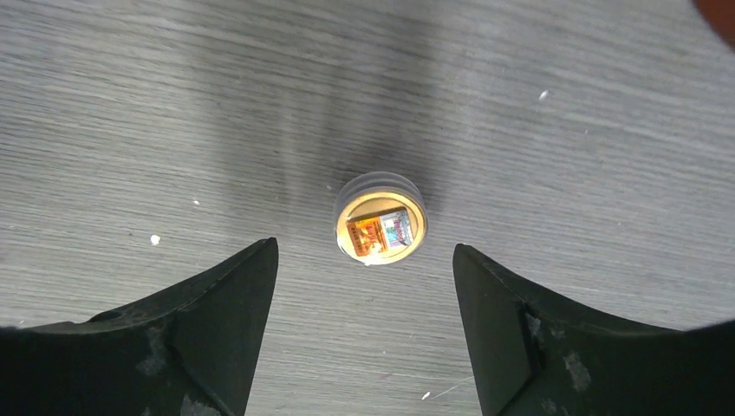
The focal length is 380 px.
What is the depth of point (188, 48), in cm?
12.7
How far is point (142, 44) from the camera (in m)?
0.125
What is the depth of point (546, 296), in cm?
9.0
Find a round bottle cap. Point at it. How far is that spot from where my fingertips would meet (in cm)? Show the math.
Where the fingertips would meet: at (361, 251), depth ~ 14.9 cm
Round bottle cap: at (381, 225), depth ~ 15.2 cm
Forward = object depth - fingertip depth = 15.2 - 14.9 = 0.3 cm
Right of the fingertips ~ 0.8 cm
Down from the fingertips ~ -1.0 cm
Total distance = sqrt(forward**2 + right**2 + down**2) = sqrt(0.3**2 + 0.8**2 + (-1.0)**2) = 1.3 cm
